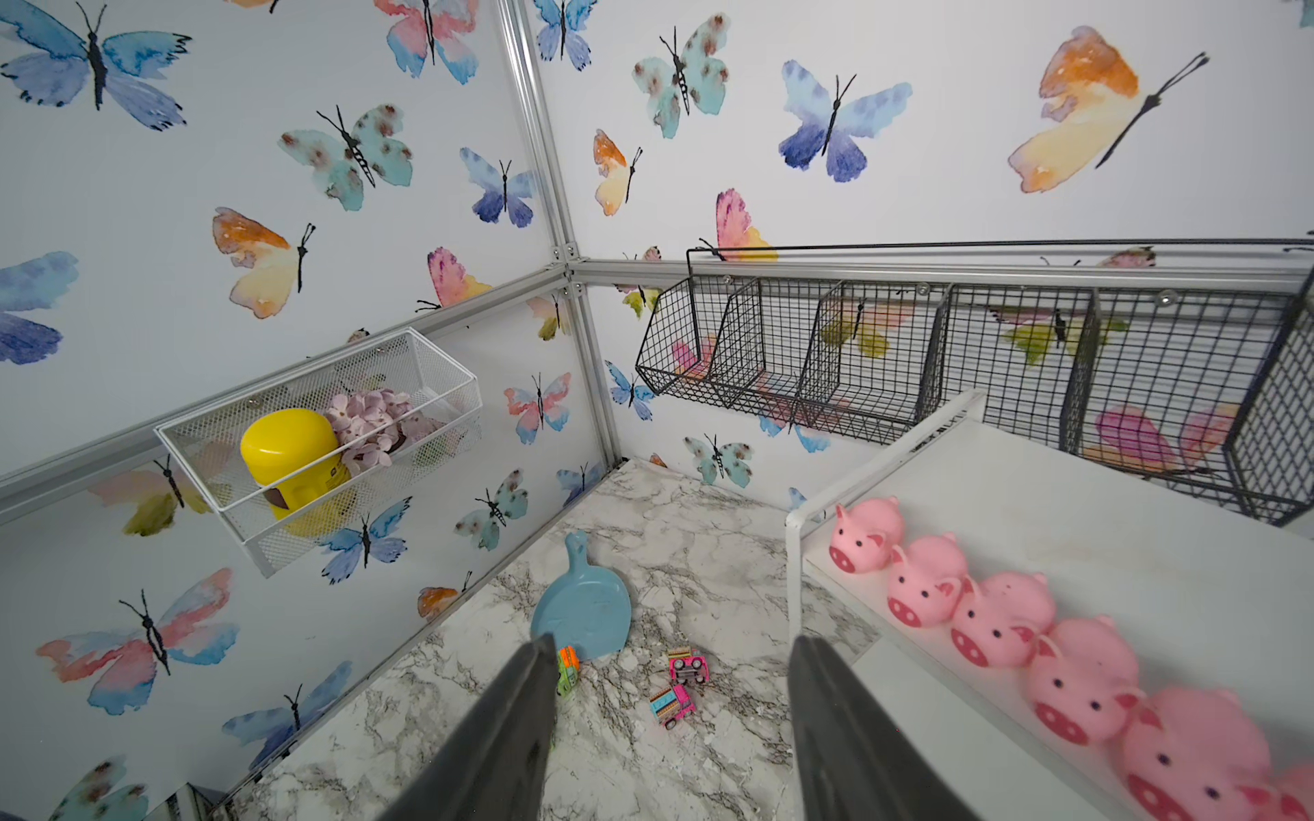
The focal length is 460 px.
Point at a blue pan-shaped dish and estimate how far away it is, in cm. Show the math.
Pixel: (582, 611)
Endpoints: (552, 583), (630, 616)
Apparent size = sqrt((630 - 552)^2 + (616 - 583)^2) = 85 px
Physical size: about 13.3 cm
Depth = focal length * physical size / apparent size = 460 * 13.3 / 85 = 72.0 cm
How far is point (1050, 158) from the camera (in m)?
0.415
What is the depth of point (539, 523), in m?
0.917
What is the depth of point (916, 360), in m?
0.549
